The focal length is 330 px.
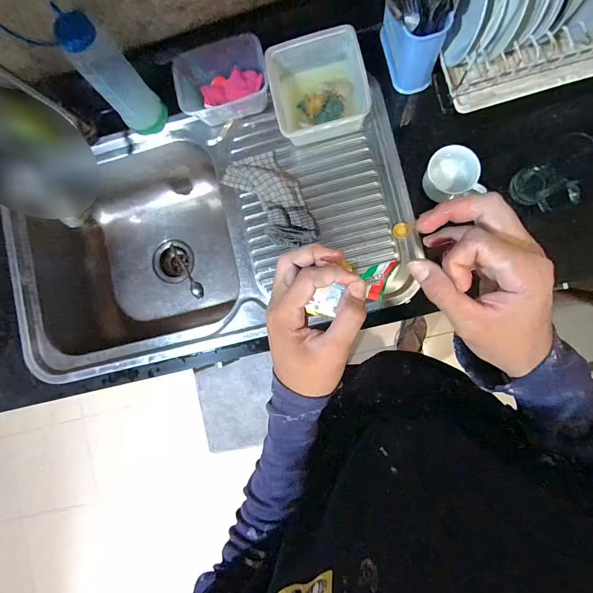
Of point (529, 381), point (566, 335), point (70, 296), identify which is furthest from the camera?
point (566, 335)

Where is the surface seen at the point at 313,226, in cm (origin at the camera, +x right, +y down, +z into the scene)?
(3.5, -13.9, 65.0)

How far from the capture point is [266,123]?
2.278 ft

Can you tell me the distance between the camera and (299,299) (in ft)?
0.852

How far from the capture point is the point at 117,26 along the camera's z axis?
1.917ft

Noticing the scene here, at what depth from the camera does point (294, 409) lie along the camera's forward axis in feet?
0.898

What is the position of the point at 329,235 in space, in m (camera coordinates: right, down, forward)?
(0.066, -0.121, 0.654)

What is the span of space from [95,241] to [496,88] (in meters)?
0.999

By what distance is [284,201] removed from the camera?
0.643 metres

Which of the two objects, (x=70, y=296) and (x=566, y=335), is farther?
(x=566, y=335)

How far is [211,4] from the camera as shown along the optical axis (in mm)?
581

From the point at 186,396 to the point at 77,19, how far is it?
206.7 cm

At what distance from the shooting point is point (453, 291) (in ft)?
0.745

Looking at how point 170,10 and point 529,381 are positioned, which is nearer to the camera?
point 529,381

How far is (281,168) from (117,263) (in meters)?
0.577

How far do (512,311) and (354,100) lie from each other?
1.885 feet

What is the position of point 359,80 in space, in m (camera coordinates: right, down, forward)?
(0.118, -0.402, 0.608)

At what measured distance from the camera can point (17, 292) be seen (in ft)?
2.442

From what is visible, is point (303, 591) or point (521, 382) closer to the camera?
point (303, 591)

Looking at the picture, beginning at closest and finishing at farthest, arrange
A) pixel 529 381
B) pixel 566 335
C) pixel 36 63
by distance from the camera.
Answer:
pixel 529 381
pixel 36 63
pixel 566 335

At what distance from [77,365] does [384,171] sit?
0.745 metres

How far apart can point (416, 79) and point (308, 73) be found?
0.699ft

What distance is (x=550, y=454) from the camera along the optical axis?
276 mm
